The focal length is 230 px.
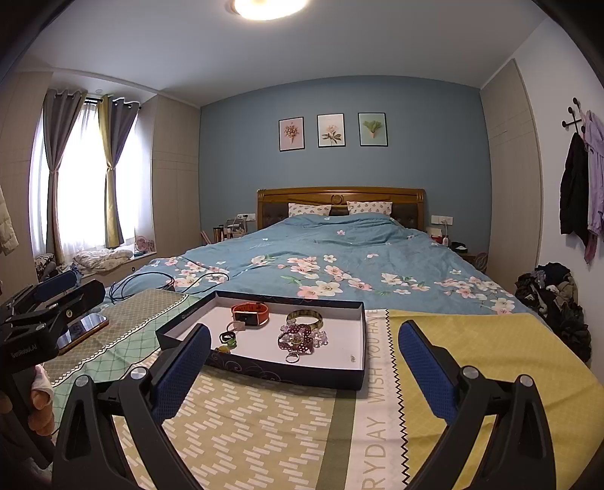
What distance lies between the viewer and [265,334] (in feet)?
1.169

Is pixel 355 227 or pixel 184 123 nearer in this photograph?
pixel 355 227

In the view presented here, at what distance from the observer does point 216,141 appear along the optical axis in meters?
2.619

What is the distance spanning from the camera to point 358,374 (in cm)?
22.5

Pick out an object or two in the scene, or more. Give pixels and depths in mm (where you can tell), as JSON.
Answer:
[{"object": "purple bead bracelet", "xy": [296, 339]}, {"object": "shallow dark-blue box", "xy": [264, 368], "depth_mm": 248}, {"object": "orange watch band", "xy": [250, 313]}, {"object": "gold bangle", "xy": [305, 317]}, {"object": "phone", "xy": [81, 330]}]

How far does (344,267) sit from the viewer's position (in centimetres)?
98.7

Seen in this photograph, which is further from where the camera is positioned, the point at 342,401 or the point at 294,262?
the point at 294,262

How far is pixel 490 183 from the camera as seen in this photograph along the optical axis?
72.23 inches

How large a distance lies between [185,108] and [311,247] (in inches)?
108.47

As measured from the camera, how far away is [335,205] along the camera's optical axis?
2306 millimetres

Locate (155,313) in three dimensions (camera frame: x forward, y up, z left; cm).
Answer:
(41.0, -11.0, 31.3)

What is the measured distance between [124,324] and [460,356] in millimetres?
586

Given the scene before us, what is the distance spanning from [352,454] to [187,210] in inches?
121.41

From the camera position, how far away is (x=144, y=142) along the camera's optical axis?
77.42 inches

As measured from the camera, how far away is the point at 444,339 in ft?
0.996

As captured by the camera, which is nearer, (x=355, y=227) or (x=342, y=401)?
(x=342, y=401)

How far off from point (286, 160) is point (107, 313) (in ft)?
7.970

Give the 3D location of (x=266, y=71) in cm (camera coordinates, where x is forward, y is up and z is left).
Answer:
(188.0, 206.7, 40.4)
